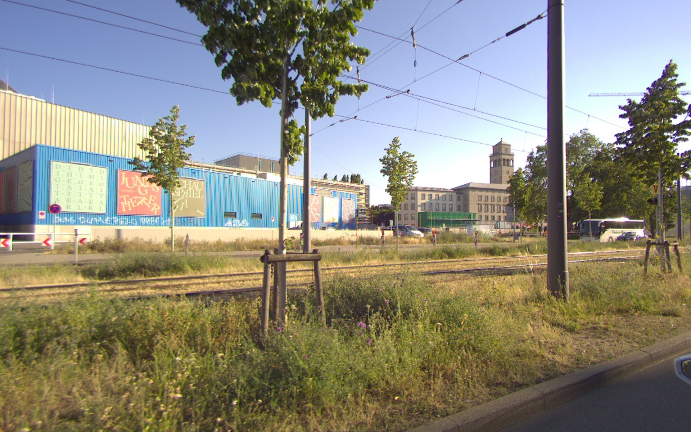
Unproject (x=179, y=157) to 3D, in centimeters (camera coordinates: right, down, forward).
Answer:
(-662, -229, 1394)

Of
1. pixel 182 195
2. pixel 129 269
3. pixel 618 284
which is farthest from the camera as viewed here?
pixel 182 195

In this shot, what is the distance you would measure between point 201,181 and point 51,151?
47.6ft

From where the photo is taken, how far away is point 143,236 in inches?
1010

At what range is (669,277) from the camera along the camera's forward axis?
8.36m

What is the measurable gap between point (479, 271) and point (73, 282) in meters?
12.0

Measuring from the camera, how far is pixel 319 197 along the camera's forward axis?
61337 mm

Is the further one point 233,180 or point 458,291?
point 233,180

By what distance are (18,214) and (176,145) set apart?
29468 millimetres

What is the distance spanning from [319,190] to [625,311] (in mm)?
56621

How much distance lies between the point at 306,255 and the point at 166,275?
8.58 meters

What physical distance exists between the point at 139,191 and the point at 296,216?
2370cm

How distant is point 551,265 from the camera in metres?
6.88

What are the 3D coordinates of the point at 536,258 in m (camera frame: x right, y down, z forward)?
(9.15, 1.86, 17.25)

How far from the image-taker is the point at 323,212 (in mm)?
61882

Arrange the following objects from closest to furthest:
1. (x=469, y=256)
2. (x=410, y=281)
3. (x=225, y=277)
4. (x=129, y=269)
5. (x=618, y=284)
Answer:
(x=410, y=281) → (x=618, y=284) → (x=225, y=277) → (x=129, y=269) → (x=469, y=256)

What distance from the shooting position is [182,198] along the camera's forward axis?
134 feet

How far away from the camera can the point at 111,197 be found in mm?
35064

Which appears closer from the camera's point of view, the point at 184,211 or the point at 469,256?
the point at 469,256

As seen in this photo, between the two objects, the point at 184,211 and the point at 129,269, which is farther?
the point at 184,211

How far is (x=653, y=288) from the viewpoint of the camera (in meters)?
7.13

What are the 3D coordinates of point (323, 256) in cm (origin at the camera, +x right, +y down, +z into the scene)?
(-110, 162, 1594)

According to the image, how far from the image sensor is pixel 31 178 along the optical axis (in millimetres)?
30726
